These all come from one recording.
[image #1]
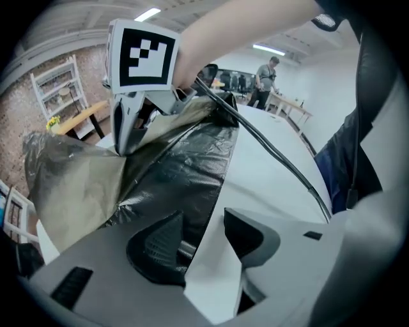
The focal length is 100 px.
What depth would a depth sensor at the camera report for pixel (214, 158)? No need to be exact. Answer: 175 mm
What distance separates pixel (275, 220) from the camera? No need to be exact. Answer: 103 mm
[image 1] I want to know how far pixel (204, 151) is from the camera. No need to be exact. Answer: 185 mm
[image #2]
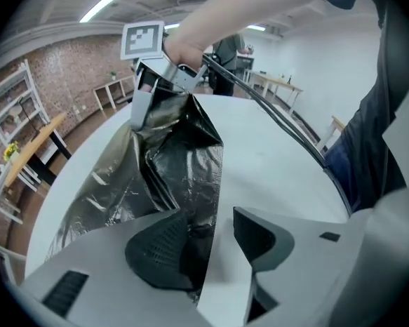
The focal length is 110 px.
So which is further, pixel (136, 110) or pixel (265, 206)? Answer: pixel (136, 110)
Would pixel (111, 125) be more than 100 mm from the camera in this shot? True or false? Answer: true
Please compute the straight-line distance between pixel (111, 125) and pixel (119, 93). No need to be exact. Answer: 4638 mm
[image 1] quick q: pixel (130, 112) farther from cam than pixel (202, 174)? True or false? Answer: false
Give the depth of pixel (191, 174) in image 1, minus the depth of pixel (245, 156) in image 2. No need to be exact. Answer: -23 mm
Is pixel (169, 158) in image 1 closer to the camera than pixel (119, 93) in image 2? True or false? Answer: true
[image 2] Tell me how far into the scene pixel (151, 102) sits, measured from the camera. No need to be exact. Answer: 150 mm
